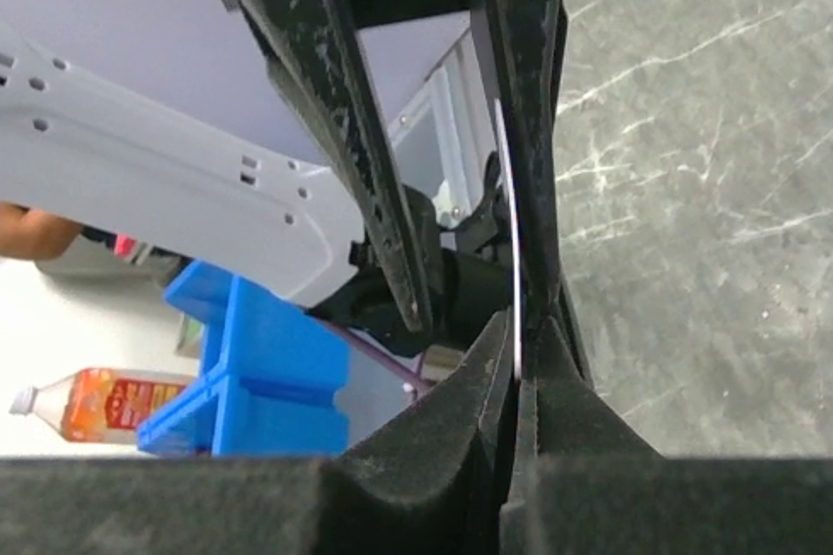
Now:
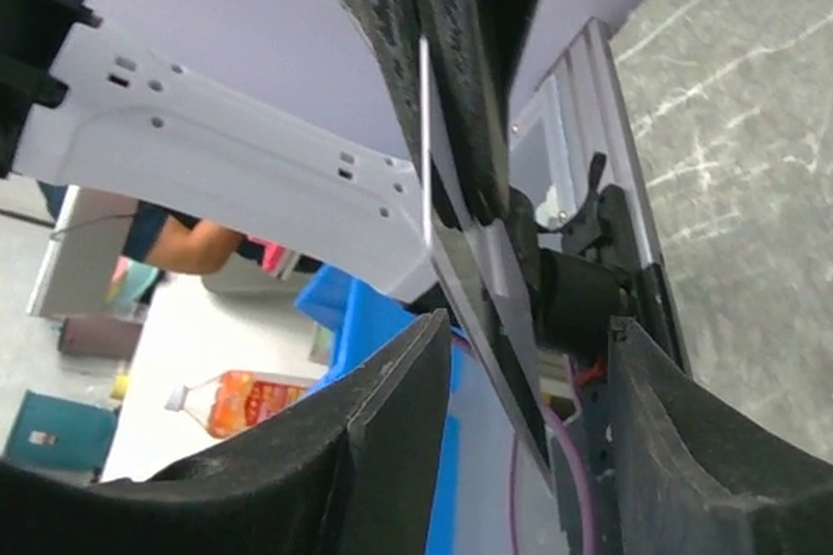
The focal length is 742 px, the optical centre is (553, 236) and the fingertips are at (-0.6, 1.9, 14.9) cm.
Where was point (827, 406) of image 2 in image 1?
[718, 402]
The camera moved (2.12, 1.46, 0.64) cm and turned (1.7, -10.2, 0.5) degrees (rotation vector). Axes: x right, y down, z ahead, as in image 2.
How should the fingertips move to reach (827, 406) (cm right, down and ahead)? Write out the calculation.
In image 1: (718, 402)
Lens distortion: small
With the camera's turn undone = (718, 402) rotated by (-1.7, 10.2, -0.5) degrees = (867, 434)
Parallax in x = 867 - 827 = 40 px
Pixels from centre = 867 - 553 = 314 px
Depth = (focal length · move right - pixels from centre · move ahead) / parallax = (742 · 2.12 - 314 · 0.64) / 40 = (1573.04 - 200.96) / 40 = 1372.08 / 40 = 34.3 cm
Right of the camera = (x - centre x) · depth / focal length = (827 - 553) · 34.3 / 742 = 12.7 cm
Down from the camera = (y - centre y) · depth / focal length = (406 - 236) · 34.3 / 742 = 7.9 cm
Offset = (right, down, depth) - fingertips = (12.7, 7.9, 34.3) - (-0.6, 1.9, 14.9) = (13.3, 6.0, 19.4) cm
Between the fingers? no
